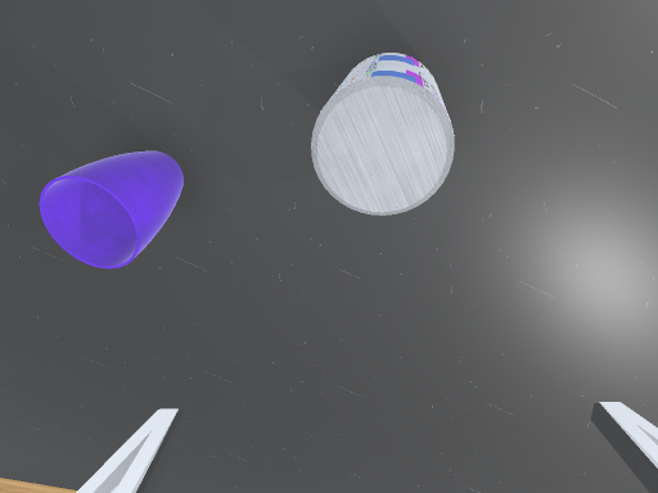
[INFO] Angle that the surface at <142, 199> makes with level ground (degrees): 87 deg
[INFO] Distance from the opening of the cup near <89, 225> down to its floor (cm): 9.4 cm
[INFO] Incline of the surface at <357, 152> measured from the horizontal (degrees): 0 deg
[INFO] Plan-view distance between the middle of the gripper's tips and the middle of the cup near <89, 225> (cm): 21.1 cm
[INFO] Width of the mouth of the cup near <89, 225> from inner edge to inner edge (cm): 6.8 cm
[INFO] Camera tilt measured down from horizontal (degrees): 58 deg
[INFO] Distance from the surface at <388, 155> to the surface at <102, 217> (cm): 24.7 cm
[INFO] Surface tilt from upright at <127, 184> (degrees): 3 deg
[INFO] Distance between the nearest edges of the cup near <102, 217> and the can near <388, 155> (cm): 13.3 cm
